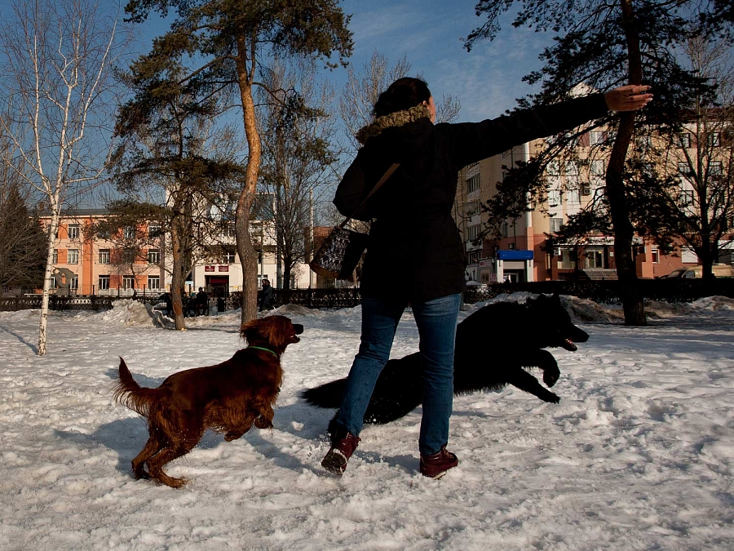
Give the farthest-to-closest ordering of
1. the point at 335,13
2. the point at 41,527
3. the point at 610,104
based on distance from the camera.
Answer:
the point at 335,13 → the point at 610,104 → the point at 41,527

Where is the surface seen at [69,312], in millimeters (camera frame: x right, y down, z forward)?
(-14860, 1835, 26750)

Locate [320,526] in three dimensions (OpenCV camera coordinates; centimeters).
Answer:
(-19, 102, 217)

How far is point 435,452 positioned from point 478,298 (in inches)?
890

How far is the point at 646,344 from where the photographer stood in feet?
28.1

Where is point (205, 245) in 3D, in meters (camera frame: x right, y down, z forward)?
(-6.14, -1.15, 20.41)

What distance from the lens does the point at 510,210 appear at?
1524 centimetres

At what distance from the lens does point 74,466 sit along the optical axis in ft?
9.77

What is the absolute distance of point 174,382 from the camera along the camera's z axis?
2900mm

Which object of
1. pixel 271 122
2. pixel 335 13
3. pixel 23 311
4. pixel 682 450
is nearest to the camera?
pixel 682 450

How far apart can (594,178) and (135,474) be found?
1714cm

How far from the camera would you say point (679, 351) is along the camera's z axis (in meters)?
7.17

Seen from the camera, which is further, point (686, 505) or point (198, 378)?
point (198, 378)

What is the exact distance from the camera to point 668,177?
1455cm

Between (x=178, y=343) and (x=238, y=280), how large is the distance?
54991 millimetres

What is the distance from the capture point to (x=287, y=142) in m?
15.6

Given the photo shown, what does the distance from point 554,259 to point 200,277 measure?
39.7 m

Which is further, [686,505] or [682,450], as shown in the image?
[682,450]

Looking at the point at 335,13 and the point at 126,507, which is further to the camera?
the point at 335,13

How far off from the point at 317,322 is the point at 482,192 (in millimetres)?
33293

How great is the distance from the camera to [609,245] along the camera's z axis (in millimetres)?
38500

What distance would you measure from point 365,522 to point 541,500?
0.82m

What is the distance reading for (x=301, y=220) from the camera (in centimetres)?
3084
